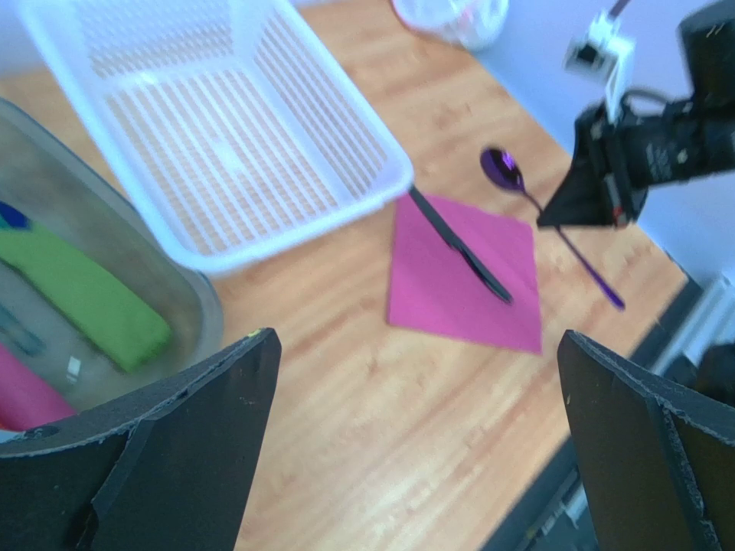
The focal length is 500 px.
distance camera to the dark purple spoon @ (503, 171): 72cm.
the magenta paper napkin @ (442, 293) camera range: 60cm.
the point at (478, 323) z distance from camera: 59cm.
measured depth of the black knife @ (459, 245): 63cm.
